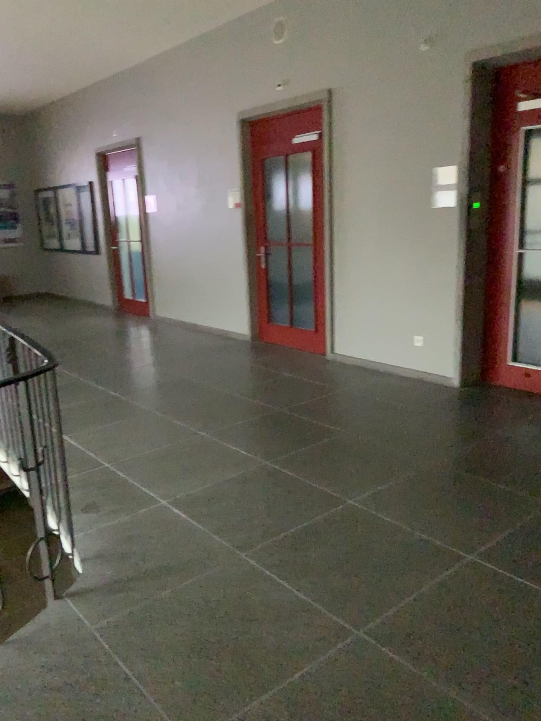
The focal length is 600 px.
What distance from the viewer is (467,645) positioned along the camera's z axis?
200cm

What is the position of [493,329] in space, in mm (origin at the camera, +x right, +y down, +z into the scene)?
(1755, -181, 4699)

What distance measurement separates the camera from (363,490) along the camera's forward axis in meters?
3.13

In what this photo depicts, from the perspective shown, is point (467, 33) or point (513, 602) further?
point (467, 33)

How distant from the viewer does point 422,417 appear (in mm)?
4172

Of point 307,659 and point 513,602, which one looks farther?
point 513,602

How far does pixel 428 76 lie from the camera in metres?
4.47

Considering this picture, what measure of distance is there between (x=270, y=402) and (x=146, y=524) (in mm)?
1884

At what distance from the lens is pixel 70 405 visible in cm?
472

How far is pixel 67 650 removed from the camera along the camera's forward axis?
6.71 ft

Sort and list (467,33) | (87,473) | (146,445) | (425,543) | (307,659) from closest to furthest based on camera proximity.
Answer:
(307,659) < (425,543) < (87,473) < (146,445) < (467,33)

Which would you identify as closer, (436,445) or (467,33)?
(436,445)

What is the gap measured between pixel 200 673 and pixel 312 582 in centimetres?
60

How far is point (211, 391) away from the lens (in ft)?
16.2

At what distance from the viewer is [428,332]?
490cm

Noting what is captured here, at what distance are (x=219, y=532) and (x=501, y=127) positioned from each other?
3.54m

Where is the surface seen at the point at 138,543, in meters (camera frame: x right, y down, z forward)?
(-0.59, 0.86, 2.69)

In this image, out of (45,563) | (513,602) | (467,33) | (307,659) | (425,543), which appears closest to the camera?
(307,659)

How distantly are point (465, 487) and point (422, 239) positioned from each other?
2.33 metres

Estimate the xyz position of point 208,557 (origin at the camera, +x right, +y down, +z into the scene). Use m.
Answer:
(-0.26, 0.88, 2.57)

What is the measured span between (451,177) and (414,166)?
0.34 metres

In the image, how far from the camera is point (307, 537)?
106 inches

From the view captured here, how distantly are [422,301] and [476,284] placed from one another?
43cm
